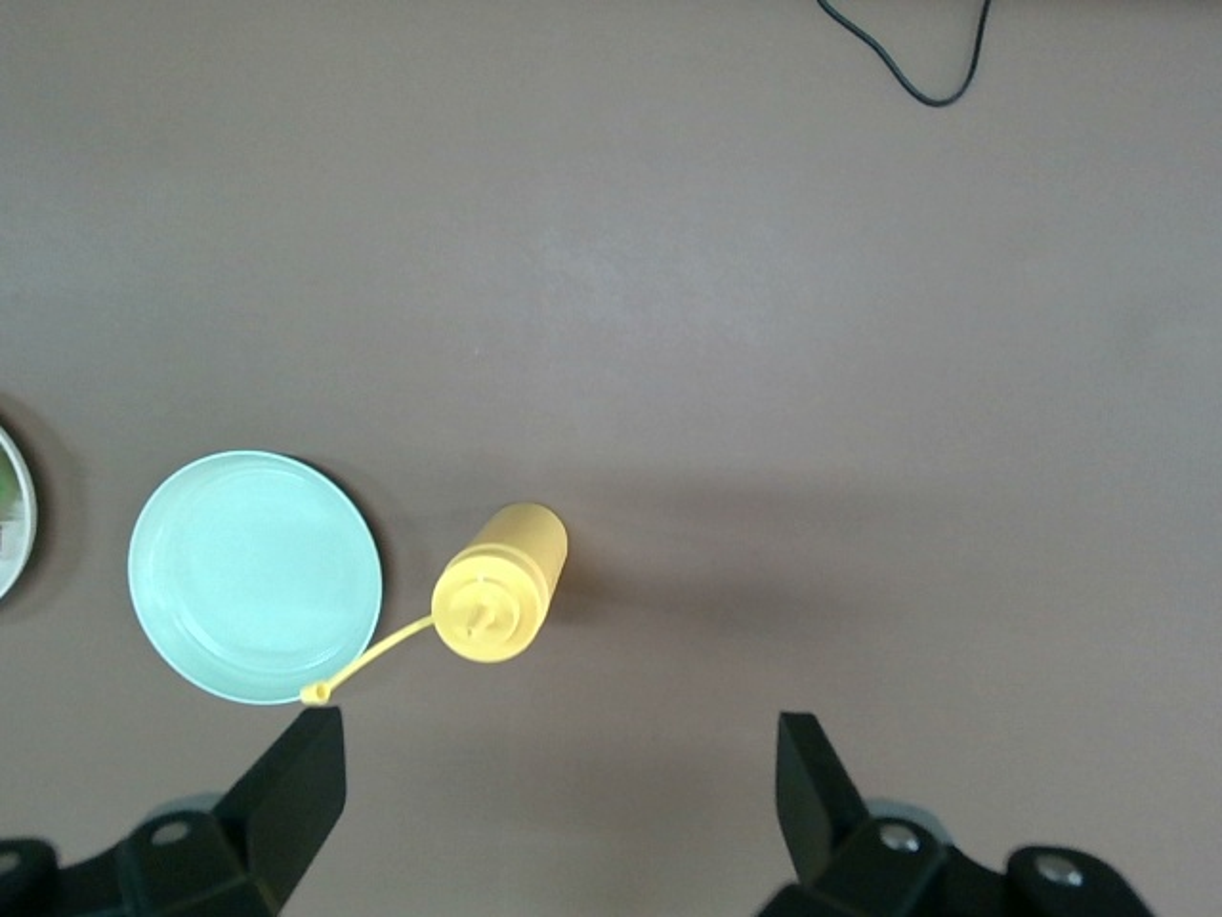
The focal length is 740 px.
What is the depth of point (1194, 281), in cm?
52.2
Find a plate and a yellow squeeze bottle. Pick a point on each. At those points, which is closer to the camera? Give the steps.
Plate: at (252, 562), depth ≈ 57.7 cm
Yellow squeeze bottle: at (493, 591), depth ≈ 39.9 cm
Compare the depths: 39.9 < 57.7
Closer: yellow squeeze bottle
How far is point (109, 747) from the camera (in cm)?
61.1
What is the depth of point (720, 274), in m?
0.539
